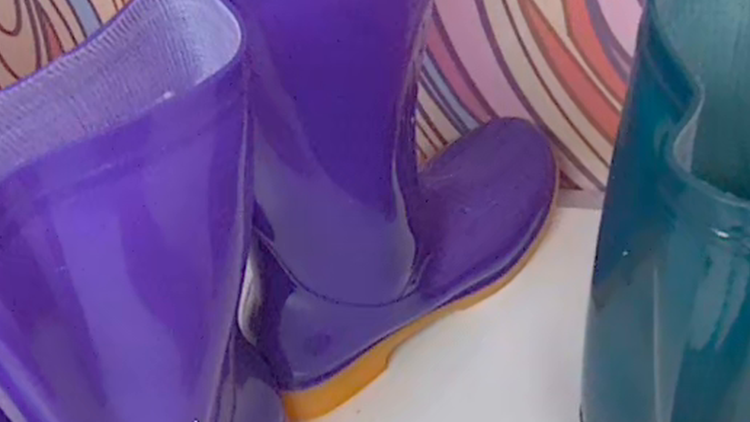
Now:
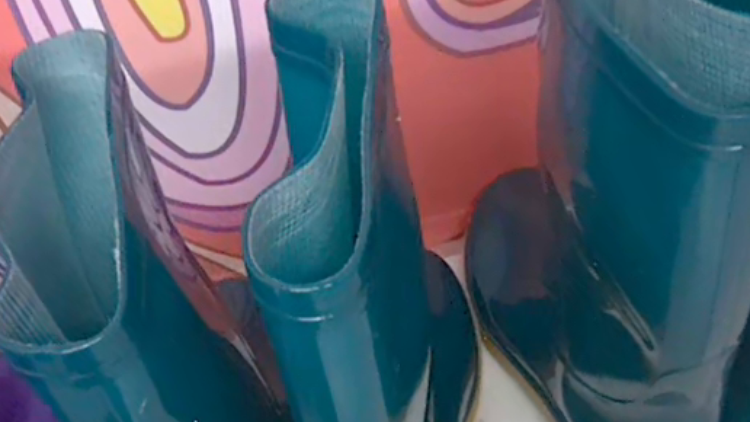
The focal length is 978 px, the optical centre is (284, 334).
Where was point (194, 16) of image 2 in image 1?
out of view
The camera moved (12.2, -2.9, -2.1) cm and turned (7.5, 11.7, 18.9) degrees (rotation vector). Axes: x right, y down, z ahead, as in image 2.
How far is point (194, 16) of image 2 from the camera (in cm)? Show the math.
Match in image 1: out of view, so can't triangulate
Depth ≈ 58.0 cm
